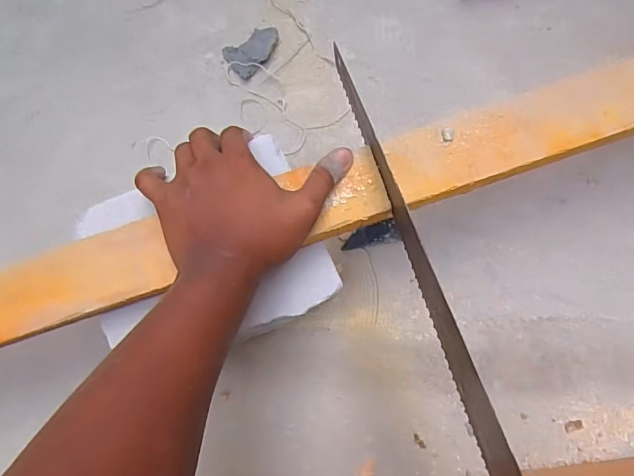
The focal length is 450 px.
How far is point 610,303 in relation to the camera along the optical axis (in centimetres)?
46.9

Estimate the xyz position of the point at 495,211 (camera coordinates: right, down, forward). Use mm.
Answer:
(192, -28, 483)

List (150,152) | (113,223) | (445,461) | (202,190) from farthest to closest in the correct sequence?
(150,152), (445,461), (113,223), (202,190)

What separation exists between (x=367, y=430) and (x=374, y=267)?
0.547 ft

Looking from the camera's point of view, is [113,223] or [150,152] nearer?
[113,223]

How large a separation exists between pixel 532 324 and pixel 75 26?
1.942ft

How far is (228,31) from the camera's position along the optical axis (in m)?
0.514

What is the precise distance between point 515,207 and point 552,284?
89 mm

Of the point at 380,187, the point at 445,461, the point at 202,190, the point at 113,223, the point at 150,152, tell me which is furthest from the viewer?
the point at 150,152

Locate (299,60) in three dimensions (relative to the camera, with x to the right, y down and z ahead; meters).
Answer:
(-0.020, -0.200, 0.507)

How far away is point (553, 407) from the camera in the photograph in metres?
0.453

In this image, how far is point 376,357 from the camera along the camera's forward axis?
47.0 cm

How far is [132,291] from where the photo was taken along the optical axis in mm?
344

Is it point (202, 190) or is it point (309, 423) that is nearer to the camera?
point (202, 190)

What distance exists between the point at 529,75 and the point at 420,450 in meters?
0.418

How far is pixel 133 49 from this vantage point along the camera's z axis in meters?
0.504

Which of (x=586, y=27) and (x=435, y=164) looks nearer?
(x=435, y=164)

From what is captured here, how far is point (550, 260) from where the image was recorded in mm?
480

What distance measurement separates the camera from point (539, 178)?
19.29 inches

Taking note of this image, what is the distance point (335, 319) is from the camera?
47.5 cm

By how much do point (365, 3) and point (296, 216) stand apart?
0.334 metres

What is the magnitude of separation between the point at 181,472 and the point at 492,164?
298 mm

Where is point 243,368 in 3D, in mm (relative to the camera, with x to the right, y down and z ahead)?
(-73, 129, 446)
